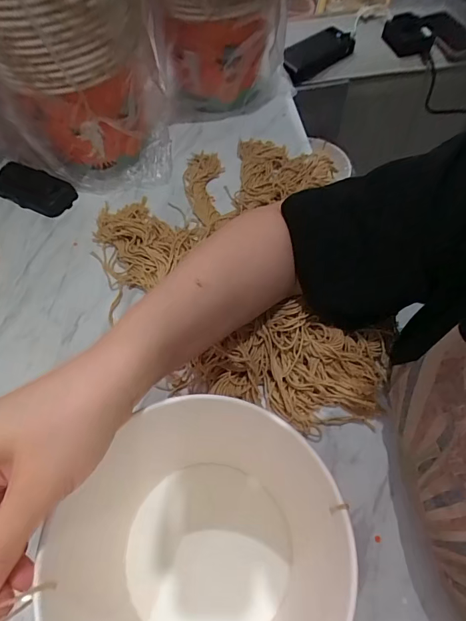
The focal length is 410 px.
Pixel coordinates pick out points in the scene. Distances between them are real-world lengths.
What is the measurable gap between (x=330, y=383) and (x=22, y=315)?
0.332 m

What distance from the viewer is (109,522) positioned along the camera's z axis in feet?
1.062

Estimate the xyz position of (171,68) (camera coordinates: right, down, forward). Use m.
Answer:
(-0.081, -0.321, 0.536)

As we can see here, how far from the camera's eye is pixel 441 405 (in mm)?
285

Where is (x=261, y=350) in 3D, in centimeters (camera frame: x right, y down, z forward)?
(2.7, 3.8, 38.1)

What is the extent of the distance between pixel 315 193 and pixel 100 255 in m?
0.260

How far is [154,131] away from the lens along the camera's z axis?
510 mm

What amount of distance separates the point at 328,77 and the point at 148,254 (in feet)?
1.805

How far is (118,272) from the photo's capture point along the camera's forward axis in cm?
46.4

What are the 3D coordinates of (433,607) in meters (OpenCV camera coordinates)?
(0.153, 0.227, 0.310)

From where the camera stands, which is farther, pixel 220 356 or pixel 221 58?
pixel 221 58

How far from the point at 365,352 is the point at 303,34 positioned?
2.238 feet

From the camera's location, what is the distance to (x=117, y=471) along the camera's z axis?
0.339 meters

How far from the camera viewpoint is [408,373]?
12.07 inches

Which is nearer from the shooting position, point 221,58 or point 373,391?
point 373,391

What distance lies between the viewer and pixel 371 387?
1.255ft

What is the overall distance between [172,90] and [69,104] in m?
0.167

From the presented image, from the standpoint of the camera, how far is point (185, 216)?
0.501 m

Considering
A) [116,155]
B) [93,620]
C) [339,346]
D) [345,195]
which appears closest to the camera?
[93,620]

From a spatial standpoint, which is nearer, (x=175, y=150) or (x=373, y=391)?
(x=373, y=391)

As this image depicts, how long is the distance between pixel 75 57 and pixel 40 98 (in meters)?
0.061

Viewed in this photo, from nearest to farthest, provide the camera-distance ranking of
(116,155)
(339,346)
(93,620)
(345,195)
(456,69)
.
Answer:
1. (93,620)
2. (345,195)
3. (339,346)
4. (116,155)
5. (456,69)

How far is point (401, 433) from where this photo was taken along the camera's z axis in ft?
1.027
